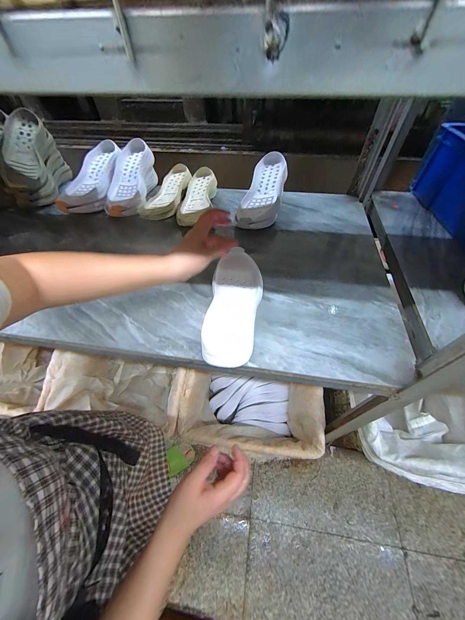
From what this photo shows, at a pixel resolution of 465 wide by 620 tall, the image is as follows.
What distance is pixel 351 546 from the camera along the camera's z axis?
36.87 inches

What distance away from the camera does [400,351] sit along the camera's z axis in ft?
1.365

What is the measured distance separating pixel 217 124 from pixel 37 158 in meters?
1.342

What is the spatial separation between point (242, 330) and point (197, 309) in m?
0.113

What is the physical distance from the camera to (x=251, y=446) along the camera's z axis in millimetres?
729

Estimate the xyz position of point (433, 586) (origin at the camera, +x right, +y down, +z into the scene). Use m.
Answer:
(0.770, 1.062, 0.878)

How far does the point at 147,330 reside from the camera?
0.454 metres

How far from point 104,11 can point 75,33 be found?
19 mm

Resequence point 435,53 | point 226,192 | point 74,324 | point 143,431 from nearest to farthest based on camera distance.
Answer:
1. point 435,53
2. point 74,324
3. point 143,431
4. point 226,192

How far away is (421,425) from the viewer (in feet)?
2.927

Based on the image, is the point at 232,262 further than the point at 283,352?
Yes

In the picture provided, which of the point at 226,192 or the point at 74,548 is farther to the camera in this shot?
the point at 226,192

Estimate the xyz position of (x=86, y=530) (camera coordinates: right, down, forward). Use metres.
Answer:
(-0.224, 0.338, 0.352)

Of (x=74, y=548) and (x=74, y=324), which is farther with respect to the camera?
(x=74, y=324)

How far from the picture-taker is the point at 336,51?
0.104 m

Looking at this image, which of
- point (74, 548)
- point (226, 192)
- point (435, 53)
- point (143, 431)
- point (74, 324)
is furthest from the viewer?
point (226, 192)

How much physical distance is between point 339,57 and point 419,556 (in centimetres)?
155.8

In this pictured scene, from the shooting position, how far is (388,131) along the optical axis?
2.039ft

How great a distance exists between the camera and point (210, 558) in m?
0.918

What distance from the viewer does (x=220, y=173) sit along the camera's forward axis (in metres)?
1.429

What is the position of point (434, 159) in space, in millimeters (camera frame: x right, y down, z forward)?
(591, -441, 670)

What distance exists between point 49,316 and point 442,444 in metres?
1.270

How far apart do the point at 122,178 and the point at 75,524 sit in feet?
2.753
